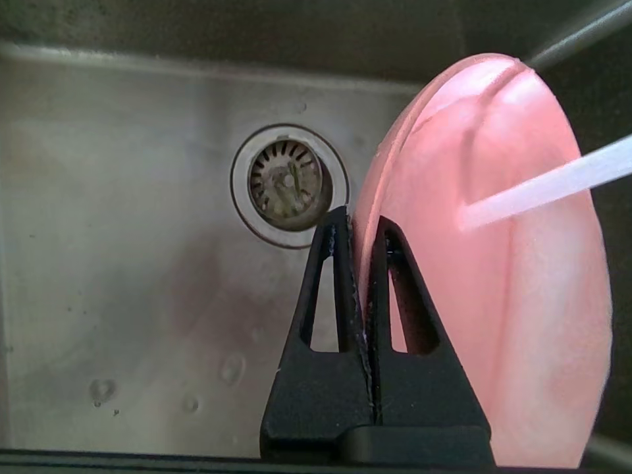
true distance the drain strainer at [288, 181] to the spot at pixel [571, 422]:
27.6 cm.
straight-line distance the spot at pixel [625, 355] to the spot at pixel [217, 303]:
36.1 cm.
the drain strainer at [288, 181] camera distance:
39.0 cm.
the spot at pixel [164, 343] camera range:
32.4 cm.
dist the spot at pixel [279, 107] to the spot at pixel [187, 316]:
20.3 cm.
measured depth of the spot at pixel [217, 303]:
34.6 cm.
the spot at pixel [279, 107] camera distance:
39.4 cm.
